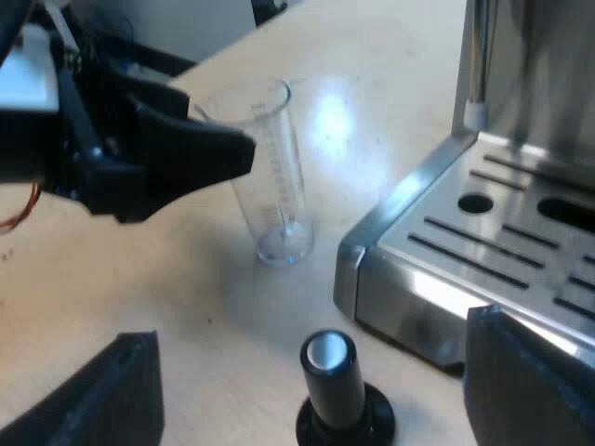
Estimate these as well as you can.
Query: The black-knob tamper near (335, 390) to the spot at pixel (99, 82), how far? (in inches)
Result: 8.1 inches
Query: Distance between the spot at pixel (160, 29) and the spot at pixel (286, 17) please
(in inches)
Result: I'd say 63.4 inches.
Query: Which of the spot at pixel (286, 17) or the spot at pixel (160, 29) is the shorter distance from the camera?
Result: The spot at pixel (286, 17) is closer.
Query: Give the depth of the black-knob tamper near (335, 390) relative to the camera. (in inches)
Result: Estimated at 9.6 inches.
